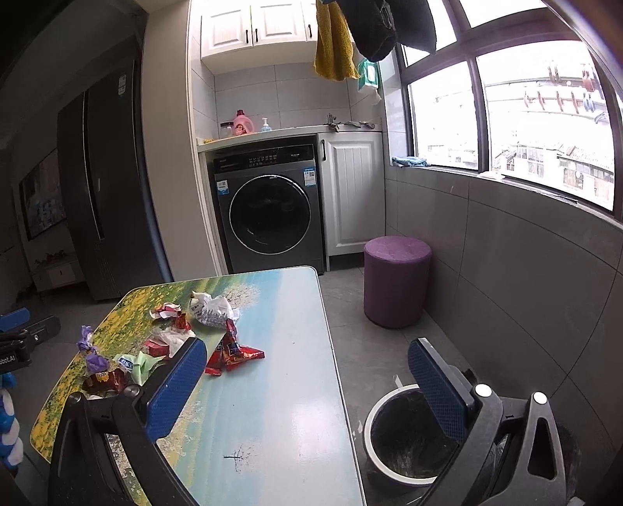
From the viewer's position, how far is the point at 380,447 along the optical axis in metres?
0.48

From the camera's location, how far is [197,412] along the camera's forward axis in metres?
0.26

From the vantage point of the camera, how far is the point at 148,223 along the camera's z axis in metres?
1.24

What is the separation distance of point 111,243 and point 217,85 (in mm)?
1528

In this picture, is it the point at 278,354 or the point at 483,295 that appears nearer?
the point at 278,354

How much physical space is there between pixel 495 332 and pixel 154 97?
199.4 cm

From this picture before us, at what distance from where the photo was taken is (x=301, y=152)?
4.136 feet

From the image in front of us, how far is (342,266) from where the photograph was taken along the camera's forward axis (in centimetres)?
168.3

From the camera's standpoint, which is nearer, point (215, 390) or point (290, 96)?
point (215, 390)

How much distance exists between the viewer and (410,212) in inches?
45.39

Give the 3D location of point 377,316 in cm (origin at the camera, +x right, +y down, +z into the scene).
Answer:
(32.3, 20.9, 106.5)

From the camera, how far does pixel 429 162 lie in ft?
3.60

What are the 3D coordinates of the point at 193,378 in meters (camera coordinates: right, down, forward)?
(-0.050, 0.047, 0.088)

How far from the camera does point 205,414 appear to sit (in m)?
0.26

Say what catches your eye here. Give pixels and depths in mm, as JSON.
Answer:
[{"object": "bin", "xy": [405, 436], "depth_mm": 499}]

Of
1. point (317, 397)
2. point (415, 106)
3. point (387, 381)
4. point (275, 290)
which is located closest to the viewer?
point (317, 397)

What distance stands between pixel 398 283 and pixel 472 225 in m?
0.39

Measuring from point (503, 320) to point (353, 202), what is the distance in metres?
1.11
